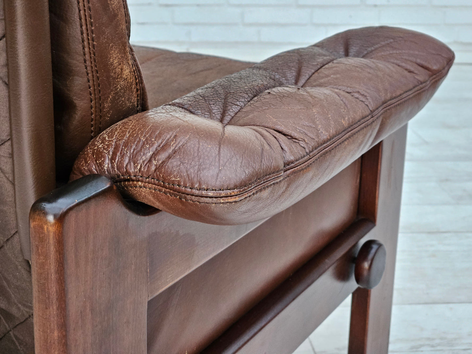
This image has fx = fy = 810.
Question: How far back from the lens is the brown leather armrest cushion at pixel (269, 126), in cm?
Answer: It's roughly 70.2 centimeters from the lens.

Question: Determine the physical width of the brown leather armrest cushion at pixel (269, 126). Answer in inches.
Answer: Close to 4.8 inches.

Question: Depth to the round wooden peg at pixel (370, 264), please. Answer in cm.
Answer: 94.5 centimeters, roughly.

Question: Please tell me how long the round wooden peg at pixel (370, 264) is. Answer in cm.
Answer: 5.8 centimeters or so.

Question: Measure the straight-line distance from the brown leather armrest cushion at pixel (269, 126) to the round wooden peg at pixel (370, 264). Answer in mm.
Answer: Best guess: 311 millimeters.

